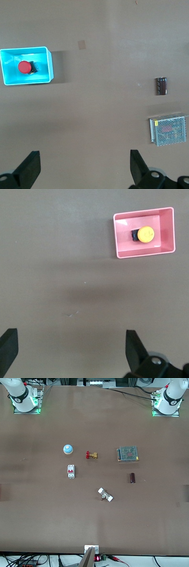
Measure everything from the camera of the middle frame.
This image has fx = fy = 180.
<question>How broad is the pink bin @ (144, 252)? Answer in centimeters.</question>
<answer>Around 14.9 cm across.</answer>
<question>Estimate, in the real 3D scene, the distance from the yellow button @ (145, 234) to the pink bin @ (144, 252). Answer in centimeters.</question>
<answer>roughly 6.2 cm</answer>
